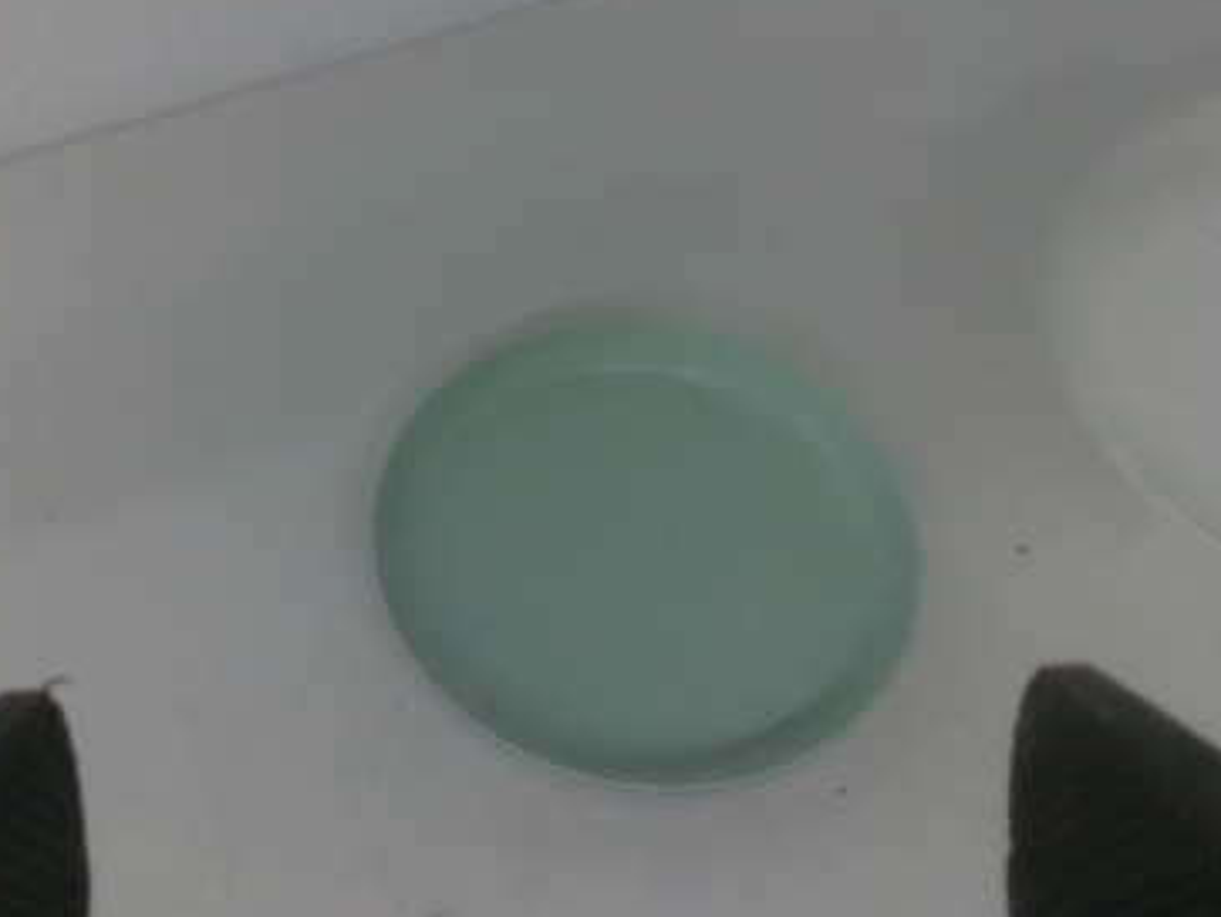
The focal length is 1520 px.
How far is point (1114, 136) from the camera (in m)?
0.686
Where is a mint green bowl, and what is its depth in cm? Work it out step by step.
Location: (649, 557)
Edge pixels: (376, 556), (919, 556)
Size in the image = 919 − 376 = 543 px
True size ≈ 18.7 cm
Distance = focal length × true size ÷ size in the image = 1520 × 18.7 ÷ 543 = 52.3 cm
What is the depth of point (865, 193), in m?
0.655
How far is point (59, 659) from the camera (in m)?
0.497
